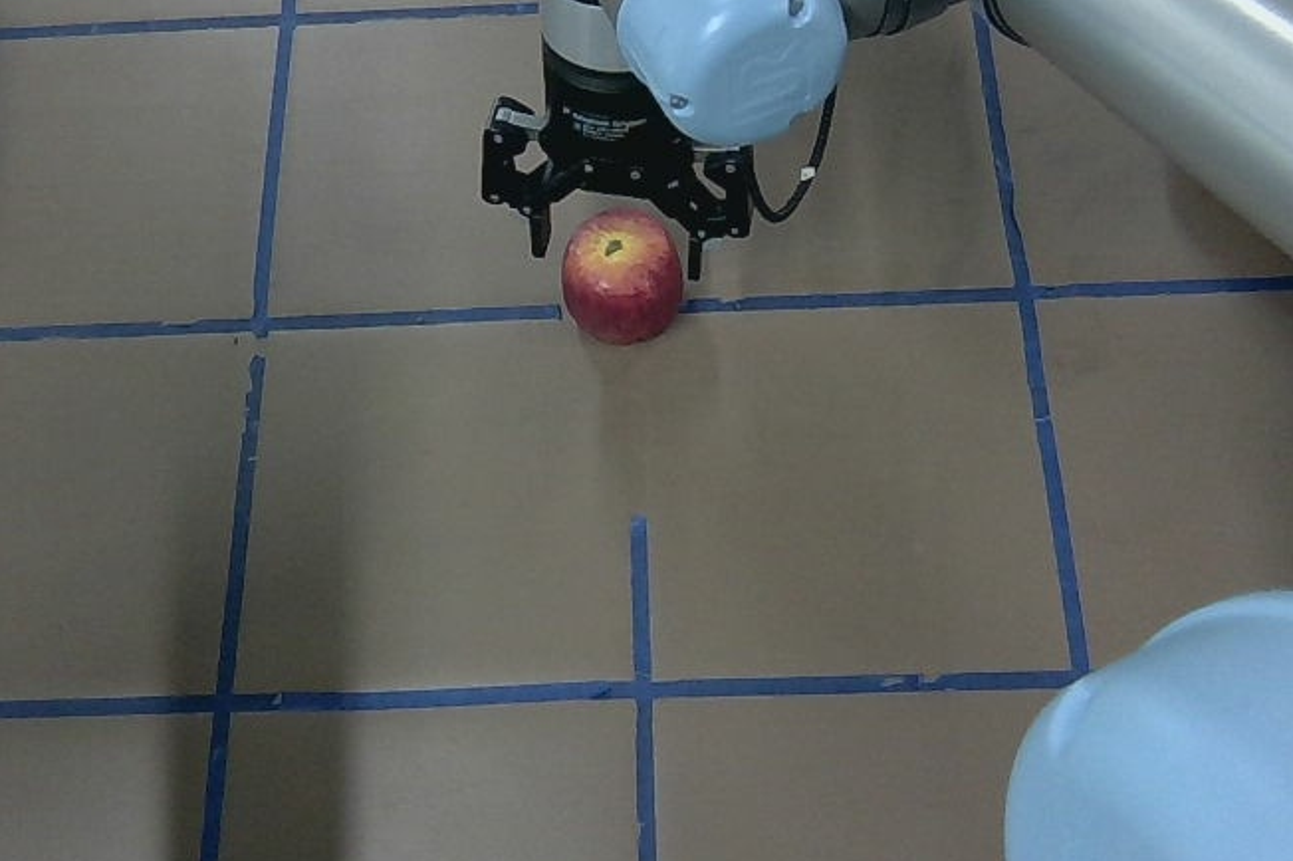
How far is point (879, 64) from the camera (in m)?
0.948
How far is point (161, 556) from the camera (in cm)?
83.5
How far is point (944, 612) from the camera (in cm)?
79.7
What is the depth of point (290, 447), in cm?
86.0
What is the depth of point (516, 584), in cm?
81.2
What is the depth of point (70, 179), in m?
0.948
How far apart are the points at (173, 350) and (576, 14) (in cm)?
40.6
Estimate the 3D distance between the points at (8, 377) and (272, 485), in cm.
19.6
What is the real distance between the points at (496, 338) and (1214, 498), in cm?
44.2
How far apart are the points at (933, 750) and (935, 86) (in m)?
0.437
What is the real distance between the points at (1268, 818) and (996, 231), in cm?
71.7
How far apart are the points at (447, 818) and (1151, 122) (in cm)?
53.5
